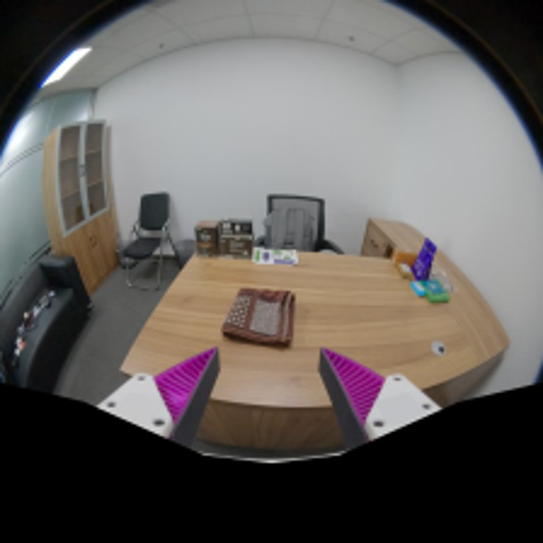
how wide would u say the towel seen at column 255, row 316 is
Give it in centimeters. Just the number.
17.2
